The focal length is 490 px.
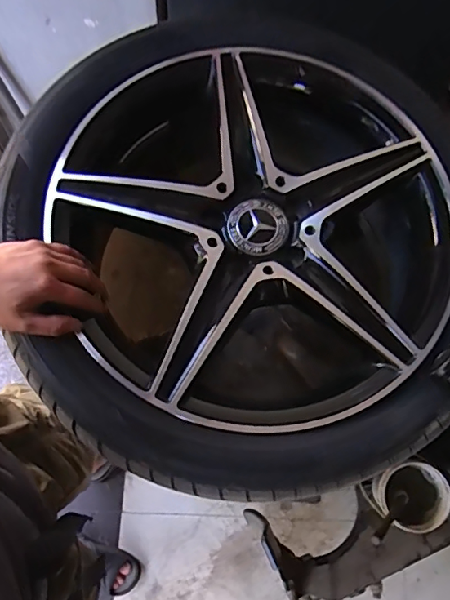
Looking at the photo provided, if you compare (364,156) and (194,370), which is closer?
(194,370)

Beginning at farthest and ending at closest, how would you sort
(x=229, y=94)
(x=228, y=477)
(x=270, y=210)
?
(x=229, y=94) → (x=270, y=210) → (x=228, y=477)

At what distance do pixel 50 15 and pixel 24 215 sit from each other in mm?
515

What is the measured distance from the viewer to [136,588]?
3.833 ft

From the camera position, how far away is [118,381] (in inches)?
20.14

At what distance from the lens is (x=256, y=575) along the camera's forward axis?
1.190 meters

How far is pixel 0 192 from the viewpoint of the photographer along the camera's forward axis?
0.554 m

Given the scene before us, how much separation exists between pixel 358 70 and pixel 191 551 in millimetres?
1123

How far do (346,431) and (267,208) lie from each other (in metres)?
0.277

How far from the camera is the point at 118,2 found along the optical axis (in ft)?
2.860

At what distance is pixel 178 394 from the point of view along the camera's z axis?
1.663ft

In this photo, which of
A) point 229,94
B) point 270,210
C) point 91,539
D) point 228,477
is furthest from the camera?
point 91,539

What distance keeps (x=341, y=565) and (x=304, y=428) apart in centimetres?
63.3

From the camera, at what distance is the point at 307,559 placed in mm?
974

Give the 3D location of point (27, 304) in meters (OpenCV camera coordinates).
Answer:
(-0.197, 0.006, 0.489)

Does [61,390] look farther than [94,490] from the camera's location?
No

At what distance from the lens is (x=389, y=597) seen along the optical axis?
1.161 metres

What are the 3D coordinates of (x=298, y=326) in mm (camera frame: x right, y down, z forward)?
(117, 46, 776)

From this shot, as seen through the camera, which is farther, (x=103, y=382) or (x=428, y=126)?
(x=428, y=126)

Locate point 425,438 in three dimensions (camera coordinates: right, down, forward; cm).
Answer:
(21.9, 15.3, 52.2)

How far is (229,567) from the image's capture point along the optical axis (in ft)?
3.937

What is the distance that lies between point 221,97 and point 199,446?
448 millimetres

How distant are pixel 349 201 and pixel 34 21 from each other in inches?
26.33
